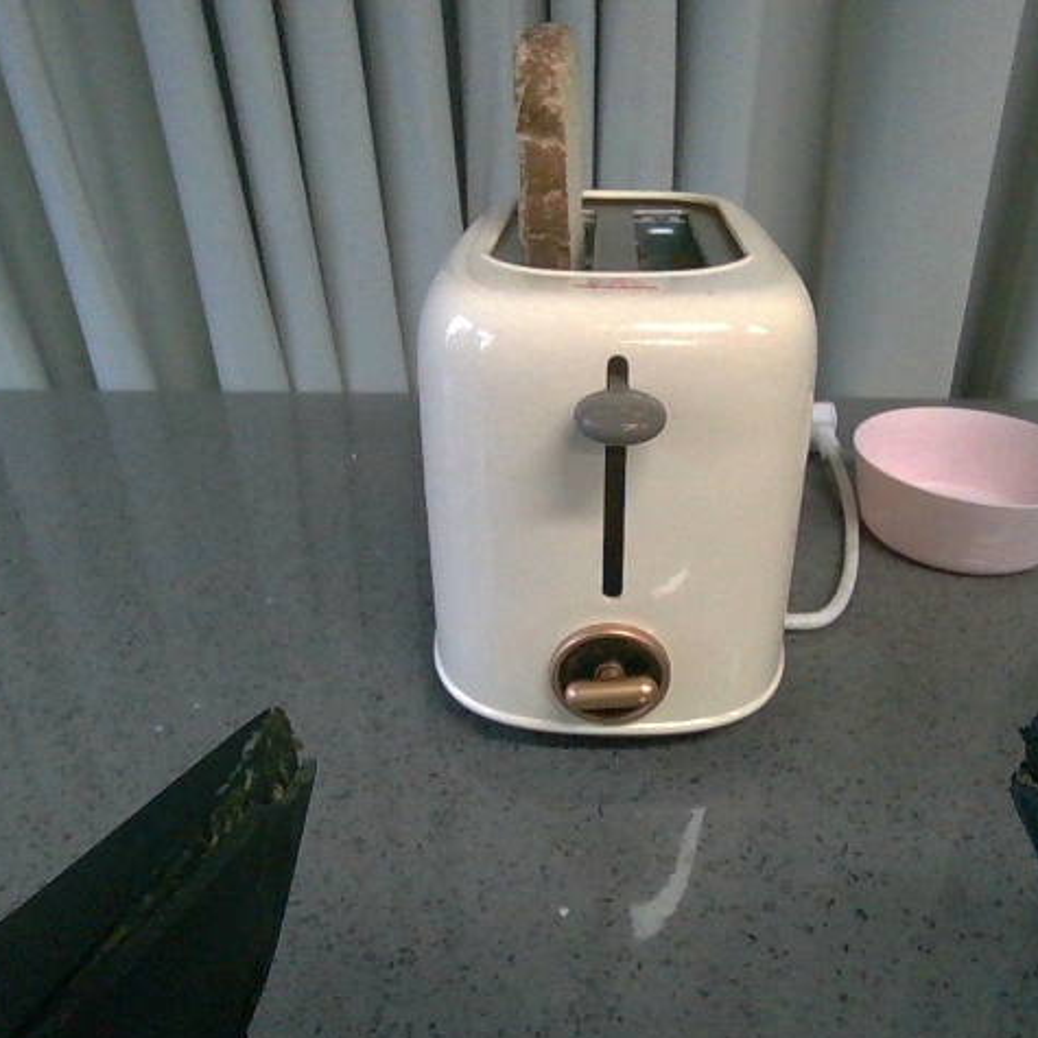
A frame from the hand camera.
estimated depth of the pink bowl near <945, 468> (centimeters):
48.8
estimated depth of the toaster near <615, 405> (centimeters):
22.1
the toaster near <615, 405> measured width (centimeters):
11.7
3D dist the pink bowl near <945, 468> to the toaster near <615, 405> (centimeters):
33.4
